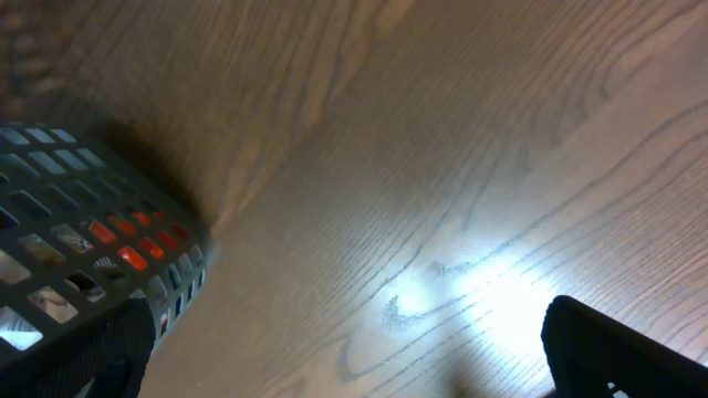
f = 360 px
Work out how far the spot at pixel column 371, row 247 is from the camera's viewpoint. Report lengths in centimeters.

37

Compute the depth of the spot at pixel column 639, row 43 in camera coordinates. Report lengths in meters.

0.29

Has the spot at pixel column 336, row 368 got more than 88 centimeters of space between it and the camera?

No

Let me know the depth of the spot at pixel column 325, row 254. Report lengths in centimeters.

38

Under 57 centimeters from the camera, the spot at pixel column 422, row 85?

Yes

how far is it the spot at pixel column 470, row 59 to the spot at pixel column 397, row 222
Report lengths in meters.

0.16

